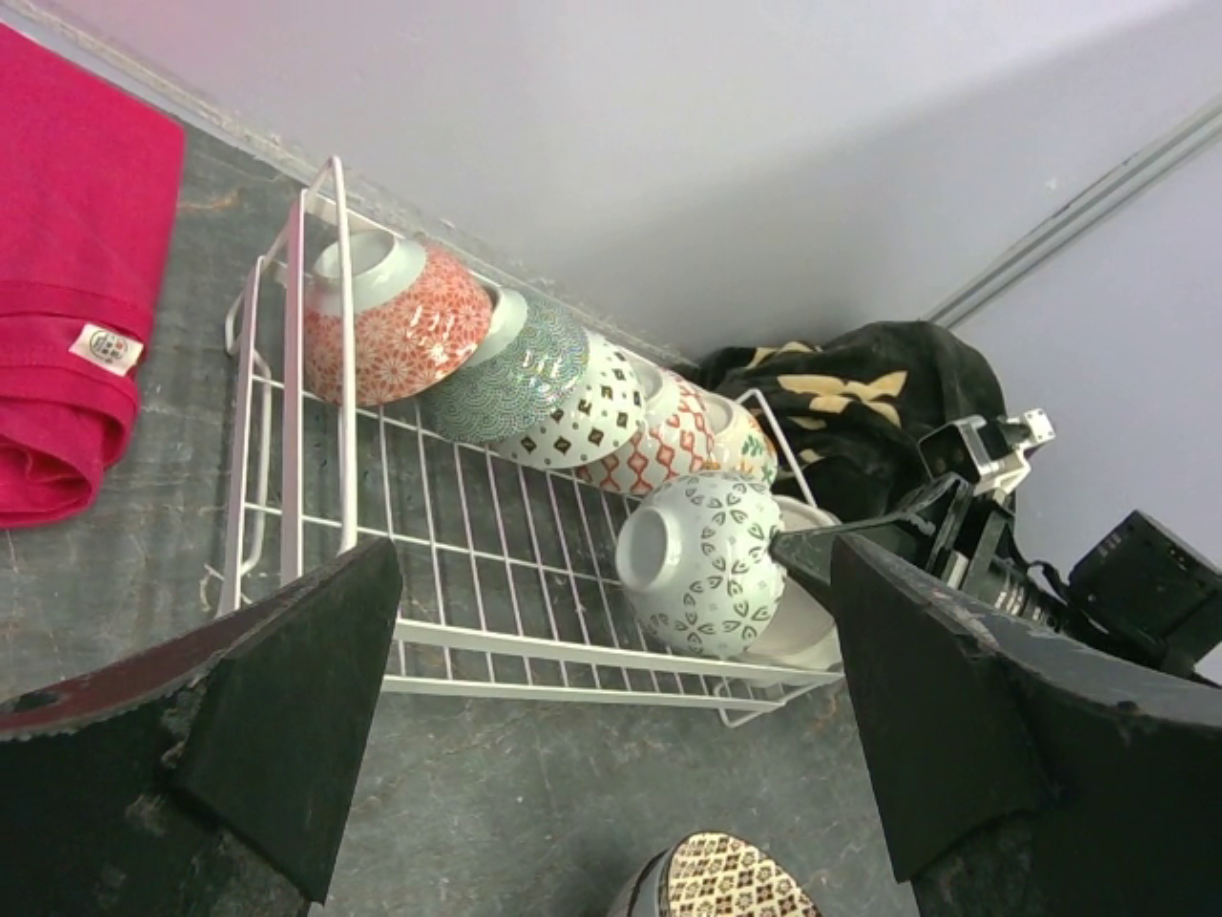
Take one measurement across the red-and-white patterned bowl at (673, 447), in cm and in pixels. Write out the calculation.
Actual span ≈ 9.0 cm
Opposite edges: (629, 493), (683, 381)
Span in pixels = √((683 - 629)² + (493 - 381)²) = 124 px
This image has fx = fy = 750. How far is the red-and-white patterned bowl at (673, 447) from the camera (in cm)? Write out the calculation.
Distance from the camera = focal length · actual span / span in pixels = 750 · 9.0 / 124 = 54.4 cm
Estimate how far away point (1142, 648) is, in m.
0.372
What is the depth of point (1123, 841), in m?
0.064
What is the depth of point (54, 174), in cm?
40.3
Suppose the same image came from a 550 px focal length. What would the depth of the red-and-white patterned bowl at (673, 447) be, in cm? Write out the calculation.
Distance from the camera = focal length · actual span / span in pixels = 550 · 9.0 / 124 = 39.9 cm
